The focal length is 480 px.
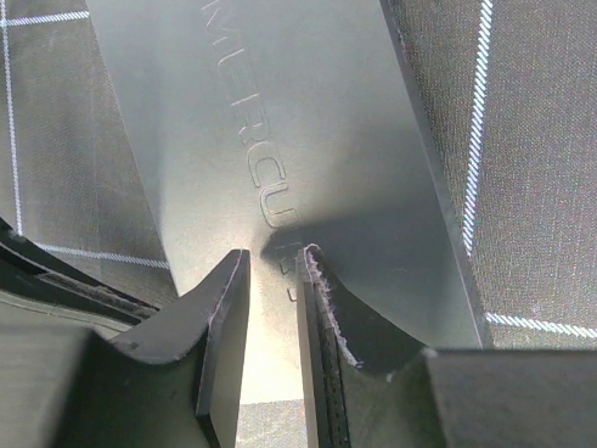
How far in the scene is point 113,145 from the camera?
0.206 meters

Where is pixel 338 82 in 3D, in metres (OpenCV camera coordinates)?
(0.012, -0.041, 0.138)

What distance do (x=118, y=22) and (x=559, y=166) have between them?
151 mm

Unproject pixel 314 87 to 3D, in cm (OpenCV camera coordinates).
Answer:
(0.5, -4.1, 14.1)

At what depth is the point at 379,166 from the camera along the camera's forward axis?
13.8 cm

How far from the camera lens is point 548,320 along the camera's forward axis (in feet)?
0.501

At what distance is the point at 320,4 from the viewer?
135 mm

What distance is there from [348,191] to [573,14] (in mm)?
81

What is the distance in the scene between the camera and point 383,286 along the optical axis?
14.5 centimetres

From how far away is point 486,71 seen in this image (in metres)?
0.145

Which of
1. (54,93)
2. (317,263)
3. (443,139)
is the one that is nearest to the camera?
(317,263)

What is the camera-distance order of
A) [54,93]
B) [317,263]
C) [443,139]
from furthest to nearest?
[54,93], [443,139], [317,263]

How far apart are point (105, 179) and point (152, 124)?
0.197 feet

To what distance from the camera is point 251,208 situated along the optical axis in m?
0.157

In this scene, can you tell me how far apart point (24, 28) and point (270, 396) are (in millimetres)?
196

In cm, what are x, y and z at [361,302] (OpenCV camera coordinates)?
(1.3, 1.7, 10.3)

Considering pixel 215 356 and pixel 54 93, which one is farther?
pixel 54 93

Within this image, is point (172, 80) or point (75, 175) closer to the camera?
point (172, 80)

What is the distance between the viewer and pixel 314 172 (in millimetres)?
146

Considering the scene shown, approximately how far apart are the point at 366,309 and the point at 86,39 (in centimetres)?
17.6

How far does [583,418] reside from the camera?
32 millimetres

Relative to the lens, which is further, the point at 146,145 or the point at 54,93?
the point at 54,93

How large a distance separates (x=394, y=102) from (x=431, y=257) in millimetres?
45
